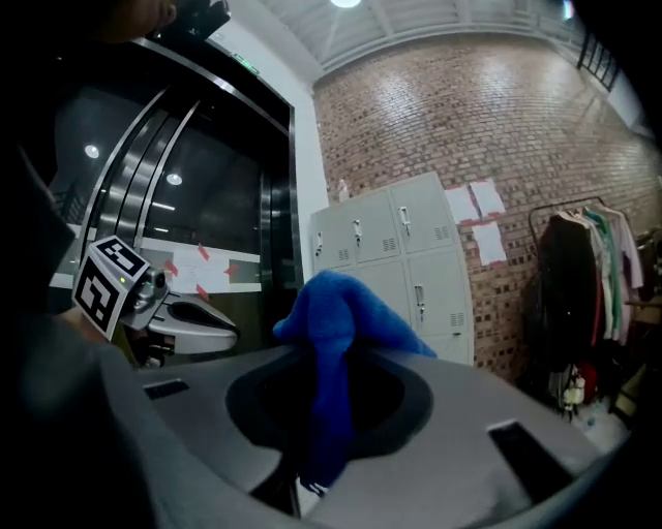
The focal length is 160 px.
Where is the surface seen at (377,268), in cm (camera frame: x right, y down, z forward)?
(25.8, 3.4, 88.6)

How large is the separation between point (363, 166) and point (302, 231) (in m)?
0.991

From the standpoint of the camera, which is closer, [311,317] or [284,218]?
[311,317]

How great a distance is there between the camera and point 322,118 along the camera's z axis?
1854 mm

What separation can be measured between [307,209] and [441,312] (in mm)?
1168

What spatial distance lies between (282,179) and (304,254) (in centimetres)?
63.4

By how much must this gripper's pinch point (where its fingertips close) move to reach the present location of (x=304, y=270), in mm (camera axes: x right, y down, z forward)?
(-182, 1, 948)

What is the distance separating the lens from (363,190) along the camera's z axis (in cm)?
143.1

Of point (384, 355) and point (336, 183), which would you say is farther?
point (336, 183)

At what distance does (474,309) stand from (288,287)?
4.421 ft

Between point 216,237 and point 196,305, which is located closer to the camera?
point 196,305

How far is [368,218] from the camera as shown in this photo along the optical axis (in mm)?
940

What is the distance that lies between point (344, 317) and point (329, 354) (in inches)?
0.93

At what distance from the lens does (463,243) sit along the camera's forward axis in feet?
3.187

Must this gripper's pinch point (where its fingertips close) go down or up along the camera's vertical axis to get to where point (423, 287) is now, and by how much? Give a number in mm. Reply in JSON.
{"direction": "down", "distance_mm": 81}

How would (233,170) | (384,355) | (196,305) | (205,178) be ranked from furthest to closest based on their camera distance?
(233,170)
(205,178)
(196,305)
(384,355)

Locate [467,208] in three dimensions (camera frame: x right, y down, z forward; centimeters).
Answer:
(104.8, -42.2, 96.2)

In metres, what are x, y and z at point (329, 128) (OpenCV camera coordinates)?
(-0.040, -1.825, 1.752)

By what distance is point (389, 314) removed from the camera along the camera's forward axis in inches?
3.63

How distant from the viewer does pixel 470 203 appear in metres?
0.948

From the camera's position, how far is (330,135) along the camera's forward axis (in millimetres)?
1726

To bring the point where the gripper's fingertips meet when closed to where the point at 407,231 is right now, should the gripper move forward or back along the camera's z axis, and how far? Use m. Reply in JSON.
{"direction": "forward", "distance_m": 0.711}

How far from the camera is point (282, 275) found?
1012mm

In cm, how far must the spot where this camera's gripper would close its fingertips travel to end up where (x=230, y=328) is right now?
14.1

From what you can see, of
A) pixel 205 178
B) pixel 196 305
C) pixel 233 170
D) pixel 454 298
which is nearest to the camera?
pixel 196 305

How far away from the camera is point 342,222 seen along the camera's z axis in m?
1.029

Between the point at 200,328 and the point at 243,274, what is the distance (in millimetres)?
856
